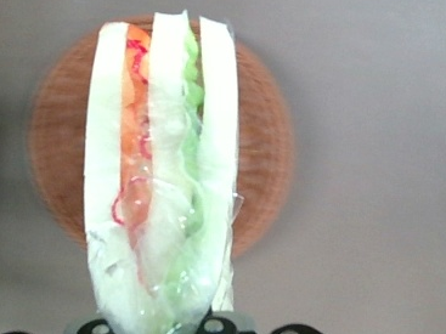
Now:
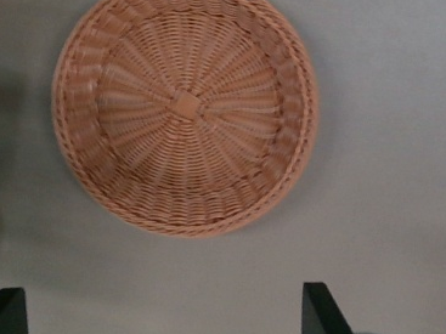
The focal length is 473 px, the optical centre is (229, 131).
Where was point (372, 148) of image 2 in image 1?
[351, 171]
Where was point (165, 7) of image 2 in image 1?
hidden
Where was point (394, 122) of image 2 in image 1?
[370, 143]
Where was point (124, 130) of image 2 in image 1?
hidden
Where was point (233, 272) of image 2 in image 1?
hidden
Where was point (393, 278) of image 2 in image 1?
[385, 299]
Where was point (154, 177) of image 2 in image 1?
hidden
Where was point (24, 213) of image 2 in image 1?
[14, 260]
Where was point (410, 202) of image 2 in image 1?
[394, 222]
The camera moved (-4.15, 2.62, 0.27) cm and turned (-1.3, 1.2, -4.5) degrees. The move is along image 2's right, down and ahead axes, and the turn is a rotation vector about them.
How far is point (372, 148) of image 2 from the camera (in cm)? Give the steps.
Match in image 1: (351, 171)
Lens distortion: small
With the camera's turn undone = (351, 171) rotated by (1.3, -1.2, 4.5) degrees = (337, 169)
Shift in x = 337 - 372 = -35 px
Pixels from centre = 337 - 229 = 108 px
Depth = (focal length * move right - pixels from centre * move ahead) / shift = (473 * (-4.15) - 108 * 0.27) / (-35) = (-1962.95 - 29.16) / (-35) = -1992.11 / (-35) = 56.9 cm
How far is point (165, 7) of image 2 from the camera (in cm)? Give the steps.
Match in image 1: hidden, so can't triangulate
Depth: about 52.7 cm
